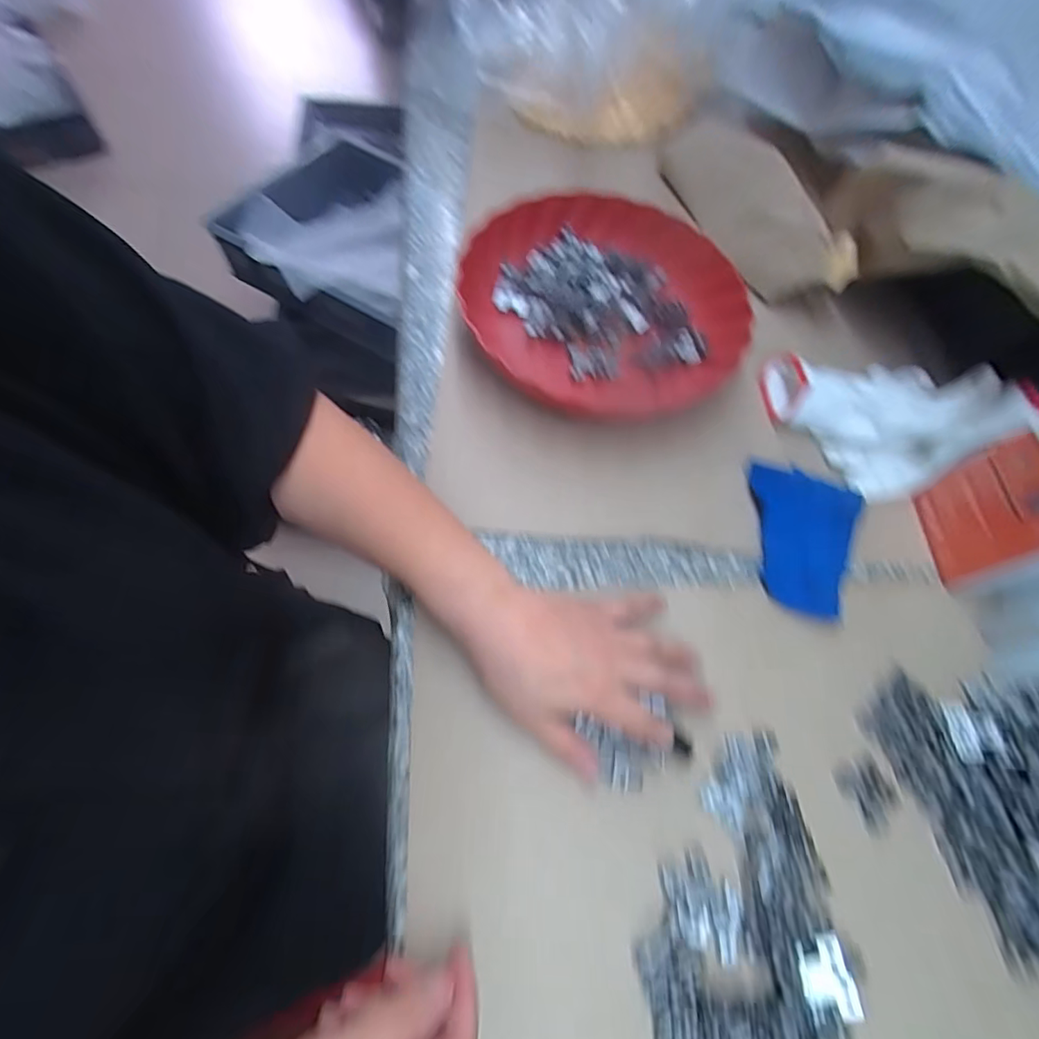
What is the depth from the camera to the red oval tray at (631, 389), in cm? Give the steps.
Opposite edges: (459, 307), (751, 309)
True size parallel to the image plane ≈ 25.6 cm
Size in the image = sqrt((751 - 459)^2 + (309 - 307)^2) = 292 px
Focal length ≈ 500 px
Depth = focal length * true size / size in the image = 500 * 25.6 / 292 = 43.8 cm
